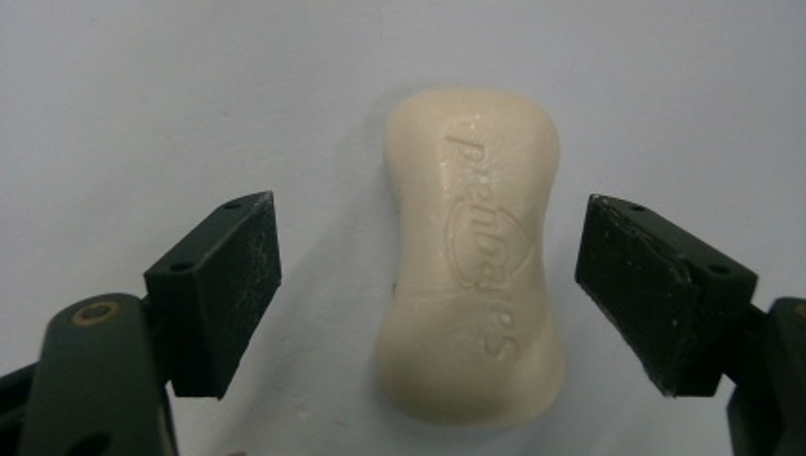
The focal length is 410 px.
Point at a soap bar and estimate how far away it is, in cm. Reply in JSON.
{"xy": [468, 350], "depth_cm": 10.1}
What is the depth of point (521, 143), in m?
0.110
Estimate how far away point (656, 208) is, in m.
0.143
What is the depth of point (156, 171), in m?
0.134
